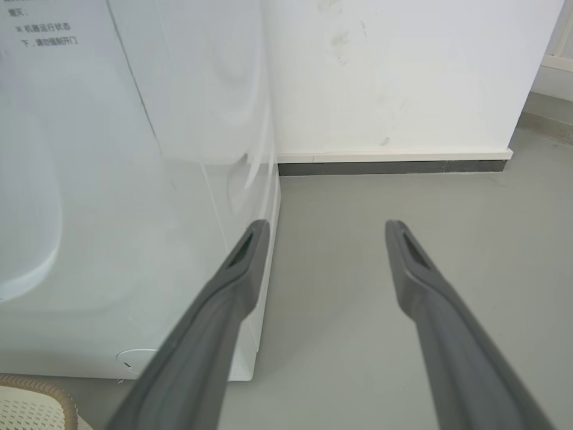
the dark skirting near [390, 167] distance from lens (mm) ... 865
distance from camera to the spot at [279, 238] (mm) ... 722
more distant: the spot at [173, 134] or the spot at [367, 354] ... spot at [367, 354]
the basket near [2, 399] observed depth (mm) ... 386
nearer item, the spot at [73, 189] vs the spot at [24, 375] ... spot at [73, 189]
viewer distance to the spot at [283, 109] (mm) ... 804
